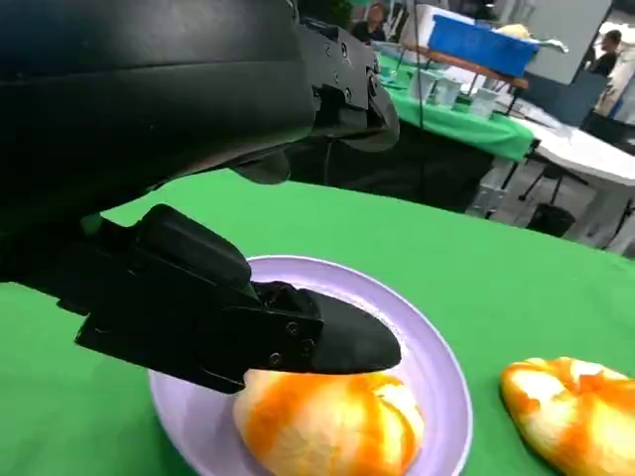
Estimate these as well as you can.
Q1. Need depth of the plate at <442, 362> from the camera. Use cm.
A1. 27.3 centimetres.

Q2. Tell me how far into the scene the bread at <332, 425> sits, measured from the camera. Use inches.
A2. 7.3 inches.

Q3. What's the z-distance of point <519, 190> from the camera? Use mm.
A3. 2801 millimetres.

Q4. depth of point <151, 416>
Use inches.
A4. 8.1 inches.

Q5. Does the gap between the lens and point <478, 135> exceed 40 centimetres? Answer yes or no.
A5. Yes.

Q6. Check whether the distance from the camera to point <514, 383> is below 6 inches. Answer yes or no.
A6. No.

